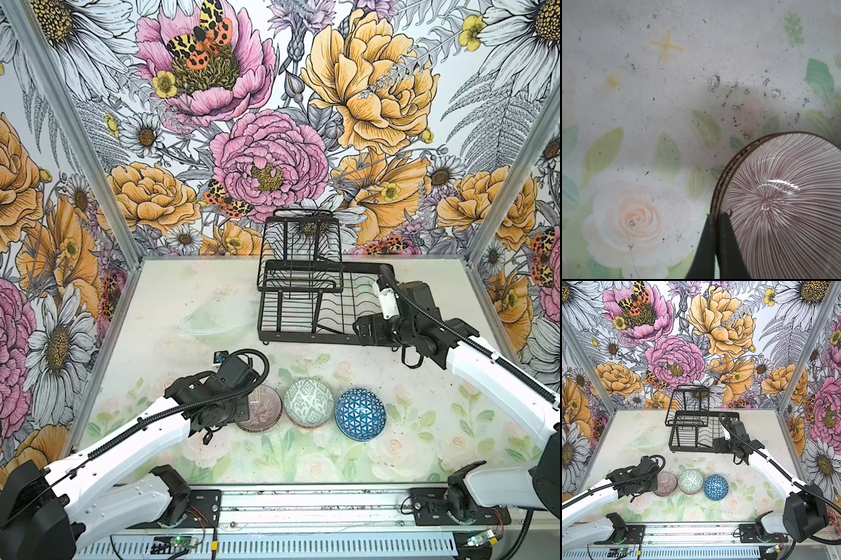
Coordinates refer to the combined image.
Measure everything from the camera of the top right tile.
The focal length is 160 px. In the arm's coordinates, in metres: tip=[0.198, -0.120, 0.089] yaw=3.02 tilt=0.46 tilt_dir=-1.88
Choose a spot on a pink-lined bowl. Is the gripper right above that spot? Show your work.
Pink-lined bowl: at (790, 205)
Going straight down, the gripper lands at: (710, 182)
Error right in the picture ≈ 0.070 m
Error up in the picture ≈ -0.010 m
Picture right, in the arm's axes = (cos(yaw), sin(yaw)) = (cos(3.02), sin(3.02)) = (-0.993, 0.121)
Picture up, in the arm's axes = (-sin(yaw), cos(yaw)) = (-0.121, -0.993)
Move = error right × picture right + error up × picture up = 0.070 × (-0.993, 0.121) + (-0.010) × (-0.121, -0.993) = (-0.068, 0.018) m
Target = tip + move = (0.198, -0.120) + (-0.068, 0.018) = (0.130, -0.102) m
Distance to move = √((-0.068)² + 0.018²) = 0.070 m
Lined up (within 0.02 m)? 0.070 ≥ 0.02, so no
